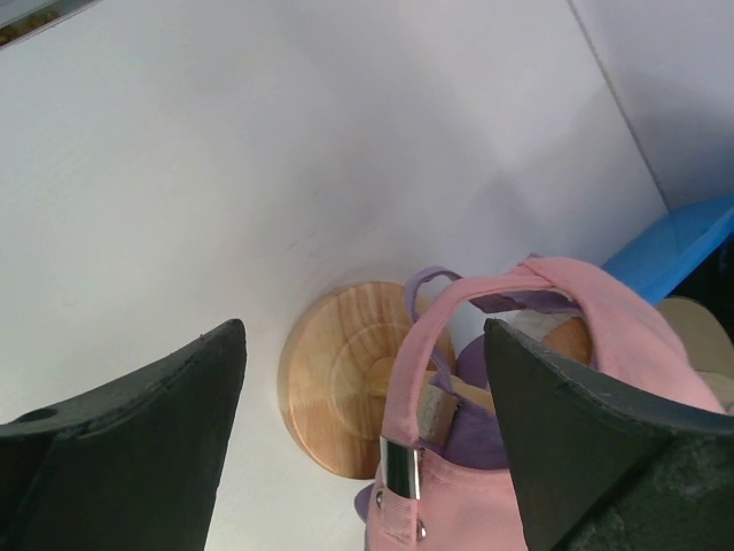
- Is the surface at (232,277) more distant from the camera than 0.48m? True or false?
- false
- How far does the camera sit from the surface at (672,528)? No need to be exact. Reply in plain English.
- In this image, the depth of the surface at (672,528) is roughly 0.06m.
- How far off is the surface at (491,341) from whoever took this picture? No need to be exact. Reply in plain English.
- The distance between the camera and the surface at (491,341) comes out to 0.14m.
- What's the distance from my viewpoint to the surface at (62,504)? No need to be exact. Reply in plain English.
- From where the picture was taken, the surface at (62,504) is about 0.06m away.
- How much farther away does the surface at (403,110) sit than the surface at (528,520)? No need to be exact. Reply in plain English.
- The distance from the camera to the surface at (403,110) minus the distance to the surface at (528,520) comes out to 0.28m.
- the surface at (303,20) further than 0.59m from cam
True or false?
- false
- Work out how far the surface at (528,520) is from the surface at (403,110). No need to be exact. Reply in plain English.
- Going straight from the surface at (528,520) to the surface at (403,110) covers 0.35m.
